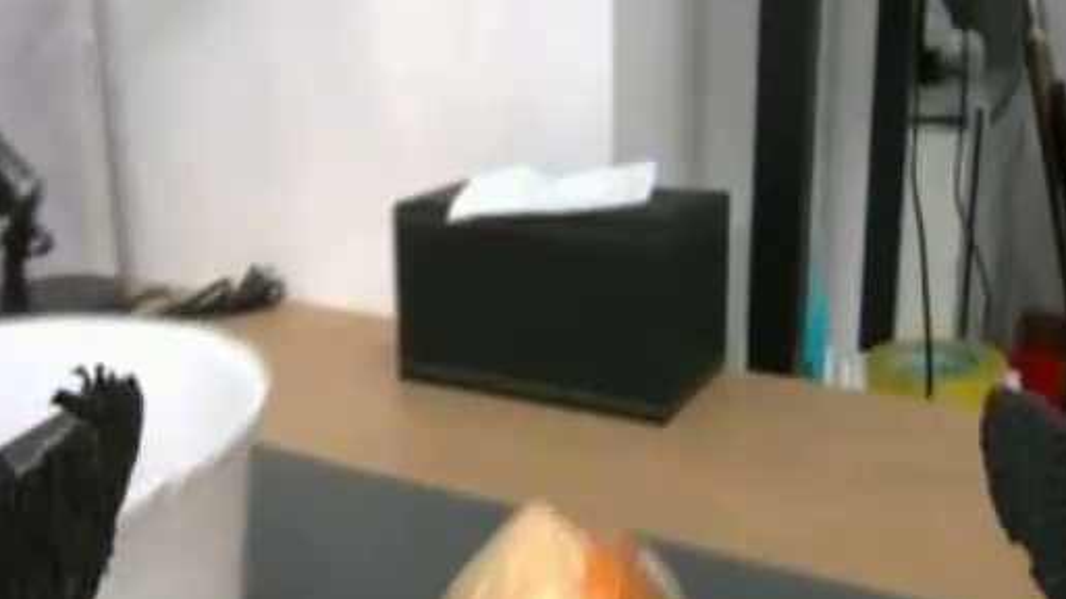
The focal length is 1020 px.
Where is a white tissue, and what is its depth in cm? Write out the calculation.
Position in the image: (512, 190)
Edge pixels: (456, 196), (655, 182)
Size in pixels = √((655 - 456)² + (196 - 182)²) = 199 px
Real size ≈ 13.0 cm
Distance = focal length × real size / size in pixels = 1020 × 13.0 / 199 = 66.6 cm
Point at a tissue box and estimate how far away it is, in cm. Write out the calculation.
Position in the image: (580, 310)
Edge pixels: (397, 303), (725, 306)
Size in pixels = √((725 - 397)² + (306 - 303)²) = 328 px
Real size ≈ 22.3 cm
Distance = focal length × real size / size in pixels = 1020 × 22.3 / 328 = 69.3 cm
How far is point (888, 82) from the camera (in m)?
1.27
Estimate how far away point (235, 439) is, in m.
0.33
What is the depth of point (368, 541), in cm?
50.8
